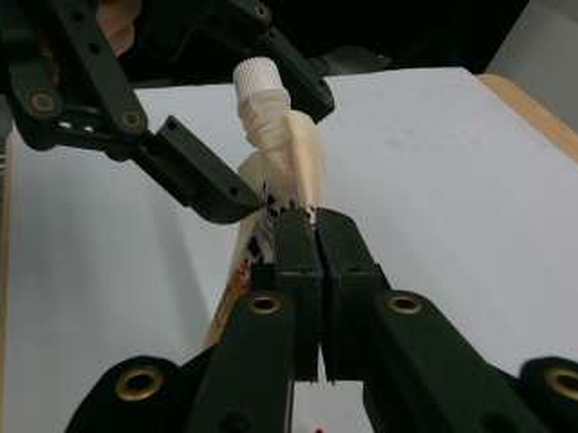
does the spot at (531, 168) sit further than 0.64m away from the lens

no

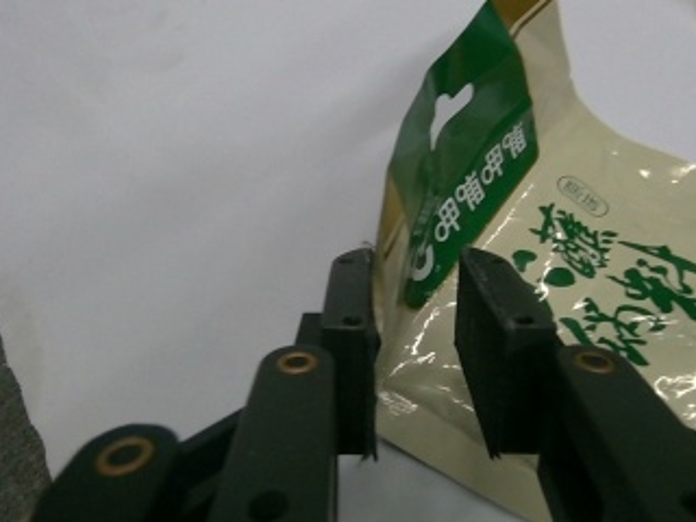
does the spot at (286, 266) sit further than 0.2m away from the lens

no

